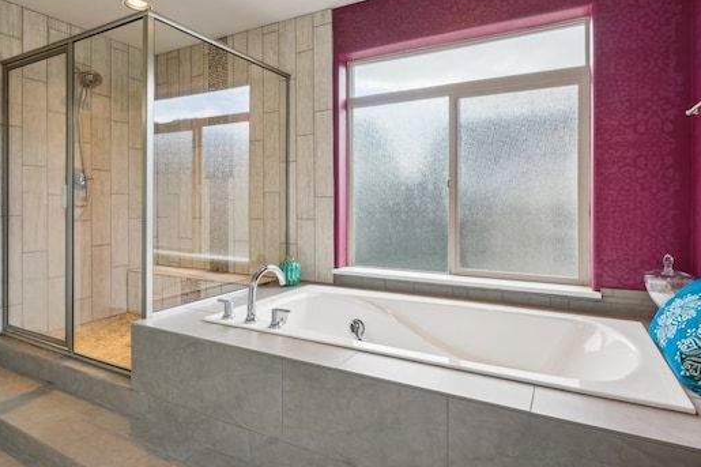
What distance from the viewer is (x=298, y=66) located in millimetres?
2888

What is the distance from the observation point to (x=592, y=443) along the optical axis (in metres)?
1.07

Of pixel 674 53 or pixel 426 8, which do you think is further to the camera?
pixel 426 8

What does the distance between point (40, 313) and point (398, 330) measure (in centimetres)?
223

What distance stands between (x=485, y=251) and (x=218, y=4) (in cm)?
240

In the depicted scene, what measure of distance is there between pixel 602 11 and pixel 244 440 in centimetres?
264

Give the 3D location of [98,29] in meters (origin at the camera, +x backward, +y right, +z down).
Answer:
(-2.14, -1.38, -1.12)

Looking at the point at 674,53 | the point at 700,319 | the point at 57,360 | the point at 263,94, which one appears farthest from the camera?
the point at 263,94

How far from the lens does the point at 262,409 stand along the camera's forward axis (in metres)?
1.58

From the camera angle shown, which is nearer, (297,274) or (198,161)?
(198,161)

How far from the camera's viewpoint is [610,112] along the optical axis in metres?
2.07

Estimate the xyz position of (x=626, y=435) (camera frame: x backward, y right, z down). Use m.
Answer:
(-1.05, 0.69, 0.50)

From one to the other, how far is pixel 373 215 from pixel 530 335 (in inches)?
49.6

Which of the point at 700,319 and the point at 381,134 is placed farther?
the point at 381,134

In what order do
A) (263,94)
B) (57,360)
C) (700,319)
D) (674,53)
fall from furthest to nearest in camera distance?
(263,94) → (57,360) → (674,53) → (700,319)

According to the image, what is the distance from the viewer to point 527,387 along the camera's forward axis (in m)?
1.29

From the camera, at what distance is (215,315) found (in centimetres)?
208

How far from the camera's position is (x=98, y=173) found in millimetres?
2377

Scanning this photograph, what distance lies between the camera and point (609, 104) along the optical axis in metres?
2.07

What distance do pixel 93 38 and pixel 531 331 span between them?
113 inches

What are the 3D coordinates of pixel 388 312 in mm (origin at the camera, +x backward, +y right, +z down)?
(-2389, 220, 455)

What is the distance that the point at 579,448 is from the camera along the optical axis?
3.57ft

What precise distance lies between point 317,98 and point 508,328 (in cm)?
193
